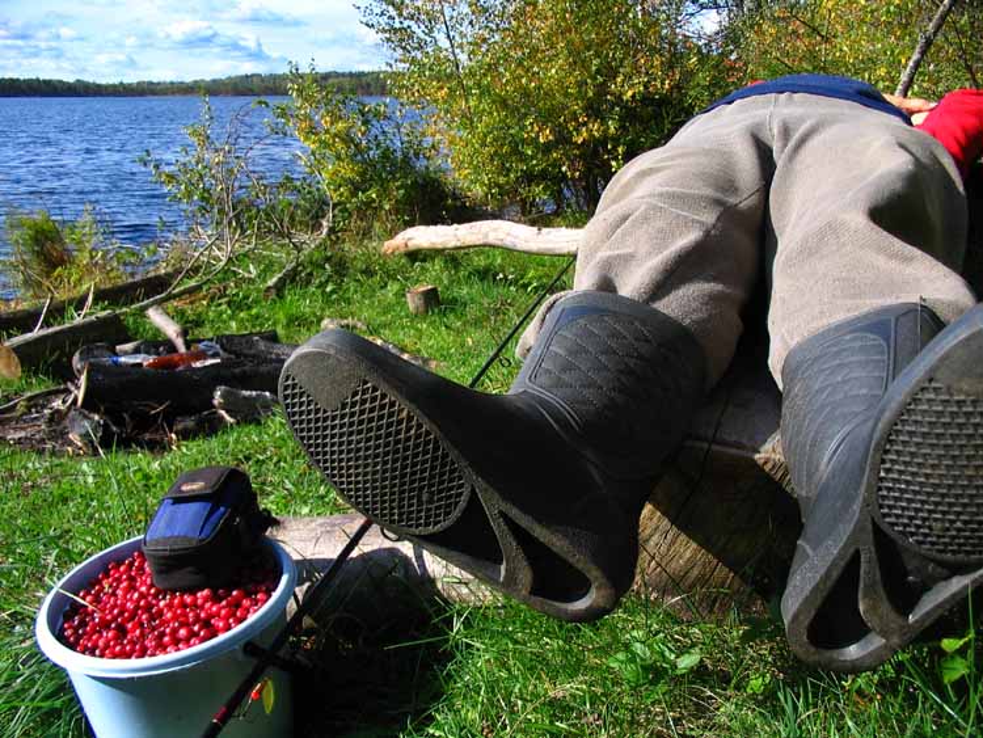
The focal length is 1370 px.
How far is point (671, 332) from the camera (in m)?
1.206
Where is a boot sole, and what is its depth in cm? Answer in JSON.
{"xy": [442, 489], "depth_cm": 108.5}
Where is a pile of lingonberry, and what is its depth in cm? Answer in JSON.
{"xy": [159, 611], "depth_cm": 130.4}
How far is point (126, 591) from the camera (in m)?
1.331
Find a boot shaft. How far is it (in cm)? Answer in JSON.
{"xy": [844, 384], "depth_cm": 106.5}
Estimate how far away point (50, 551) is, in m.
1.567
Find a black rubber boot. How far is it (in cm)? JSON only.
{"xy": [509, 450], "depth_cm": 108.5}
